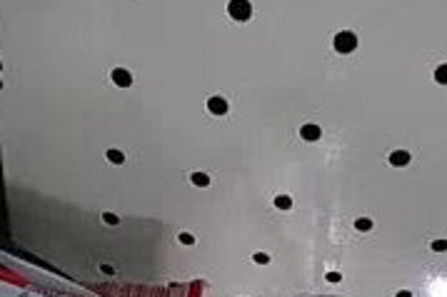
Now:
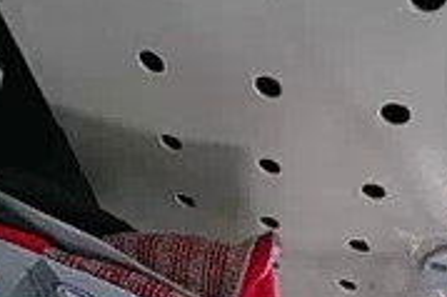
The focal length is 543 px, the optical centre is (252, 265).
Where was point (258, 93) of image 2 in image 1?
[191, 184]
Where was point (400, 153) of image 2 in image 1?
[283, 229]
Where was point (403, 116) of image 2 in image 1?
[287, 204]
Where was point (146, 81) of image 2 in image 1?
[106, 170]
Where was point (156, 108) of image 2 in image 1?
[106, 191]
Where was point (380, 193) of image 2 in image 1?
[266, 259]
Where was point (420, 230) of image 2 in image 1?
[290, 288]
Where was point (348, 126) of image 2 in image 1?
[251, 209]
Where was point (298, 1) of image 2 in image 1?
[233, 127]
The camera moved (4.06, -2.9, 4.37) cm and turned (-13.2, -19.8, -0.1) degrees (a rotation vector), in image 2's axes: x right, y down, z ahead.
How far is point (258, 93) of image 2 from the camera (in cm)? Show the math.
In image 1: (191, 184)
Lens distortion: small
Without the rotation = (191, 184) rotated by (13.2, 19.8, 0.1) degrees = (385, 44)
Shift in x = 385 - 258 = 127 px
Pixels from centre = 385 - 252 = 133 px
Depth = (focal length × move right - pixels from centre × move ahead) / shift = (543 × 4.06 - 133 × 4.37) / 127 = (2204.58 - 581.21) / 127 = 1623.37 / 127 = 12.8 cm
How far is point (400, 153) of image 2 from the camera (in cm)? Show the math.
In image 1: (283, 229)
Lens distortion: small
Without the rotation = (283, 229) rotated by (13.2, 19.8, 0.1) degrees = (491, 89)
Shift in x = 491 - 400 = 91 px
Pixels from centre = 491 - 252 = 239 px
Depth = (focal length × move right - pixels from centre × move ahead) / shift = (543 × 4.06 - 239 × 4.37) / 91 = (2204.58 - 1044.43) / 91 = 1160.15 / 91 = 12.7 cm
